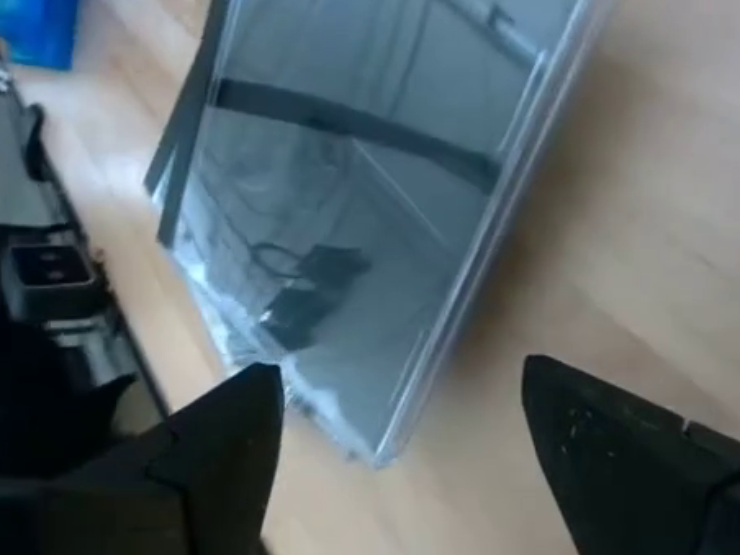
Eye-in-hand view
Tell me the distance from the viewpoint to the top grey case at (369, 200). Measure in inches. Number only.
5.9
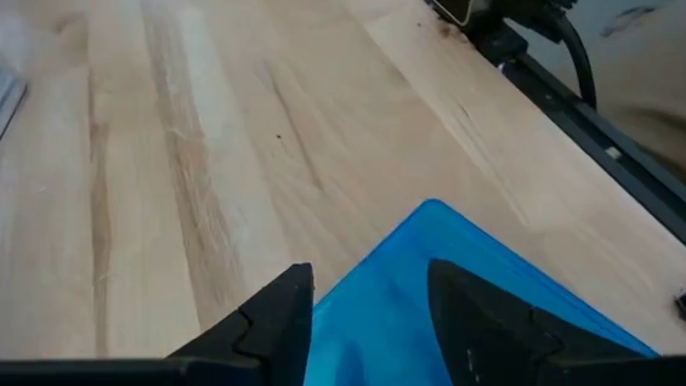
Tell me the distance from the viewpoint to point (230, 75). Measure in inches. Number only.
10.1
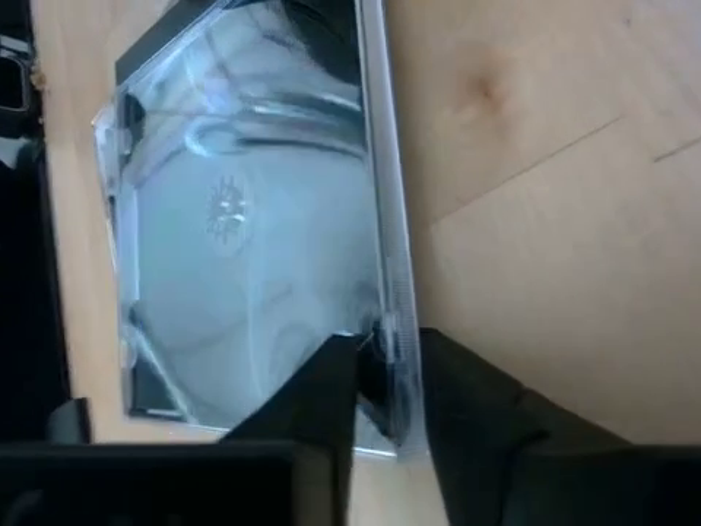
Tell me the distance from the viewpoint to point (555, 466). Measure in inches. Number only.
2.0
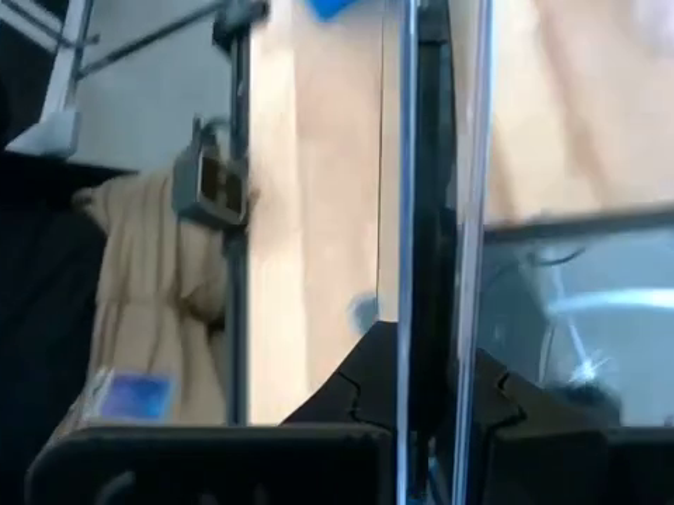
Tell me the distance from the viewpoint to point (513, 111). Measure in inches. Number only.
10.6
